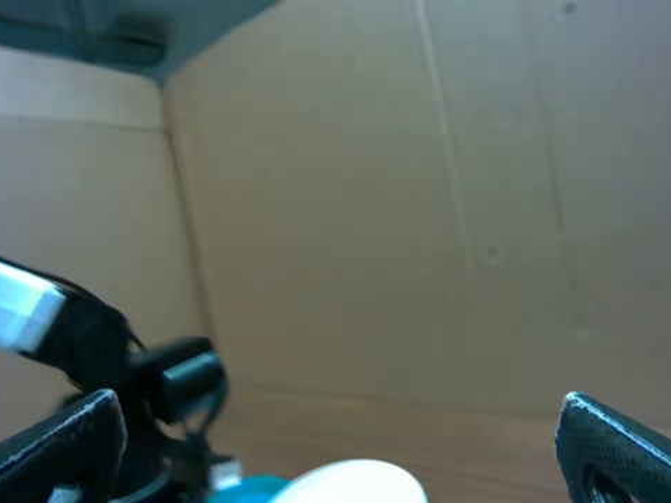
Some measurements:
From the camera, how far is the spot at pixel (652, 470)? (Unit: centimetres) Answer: About 6.7 centimetres.
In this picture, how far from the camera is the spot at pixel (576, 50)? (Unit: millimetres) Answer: About 532 millimetres.
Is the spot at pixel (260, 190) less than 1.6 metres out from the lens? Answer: Yes.
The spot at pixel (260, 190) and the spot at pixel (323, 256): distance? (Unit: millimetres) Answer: About 203 millimetres.
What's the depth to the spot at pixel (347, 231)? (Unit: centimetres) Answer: About 80.2 centimetres.
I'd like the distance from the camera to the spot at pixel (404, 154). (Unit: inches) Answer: About 27.8 inches.
